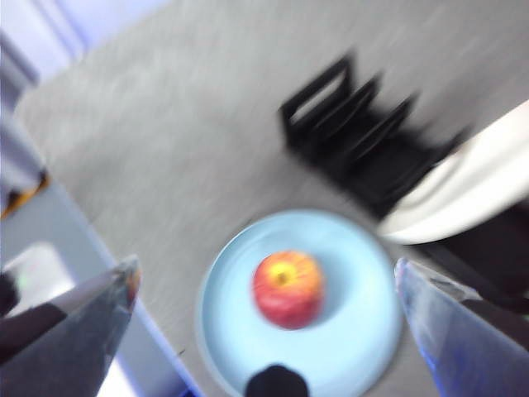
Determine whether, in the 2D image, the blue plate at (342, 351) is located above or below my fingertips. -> below
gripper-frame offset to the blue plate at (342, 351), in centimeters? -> 7.0 centimeters right, 19.8 centimeters down, 16.8 centimeters forward
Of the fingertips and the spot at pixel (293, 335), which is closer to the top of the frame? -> the fingertips
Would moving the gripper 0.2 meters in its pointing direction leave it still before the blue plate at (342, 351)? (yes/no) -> no
